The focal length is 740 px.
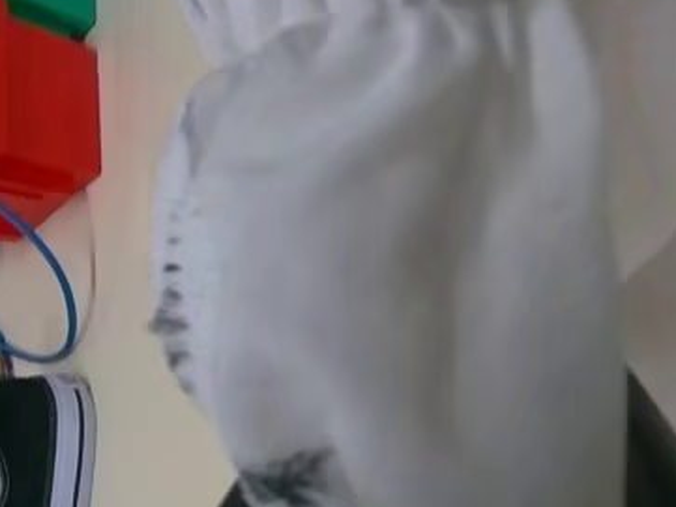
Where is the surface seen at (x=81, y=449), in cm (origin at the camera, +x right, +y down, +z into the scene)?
(-15.6, 12.0, 45.4)

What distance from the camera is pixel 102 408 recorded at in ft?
1.519

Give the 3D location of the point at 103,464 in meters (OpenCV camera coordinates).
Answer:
(-0.142, 0.129, 0.451)

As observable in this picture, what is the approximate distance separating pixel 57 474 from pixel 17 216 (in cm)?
17.2

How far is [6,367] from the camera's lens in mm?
572

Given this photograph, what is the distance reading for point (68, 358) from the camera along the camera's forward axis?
510 millimetres

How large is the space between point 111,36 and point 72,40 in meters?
0.028

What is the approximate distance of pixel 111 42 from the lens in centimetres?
53.0

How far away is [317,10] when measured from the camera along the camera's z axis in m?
0.068

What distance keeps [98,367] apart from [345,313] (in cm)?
44.4

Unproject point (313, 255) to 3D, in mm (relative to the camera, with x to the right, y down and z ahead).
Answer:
(-2, 0, 65)

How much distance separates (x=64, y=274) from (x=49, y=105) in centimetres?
11.2

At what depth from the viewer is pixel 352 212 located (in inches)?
2.57

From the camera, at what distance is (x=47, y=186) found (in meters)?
0.505

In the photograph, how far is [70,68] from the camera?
0.523 m

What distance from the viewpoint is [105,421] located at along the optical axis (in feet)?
1.503
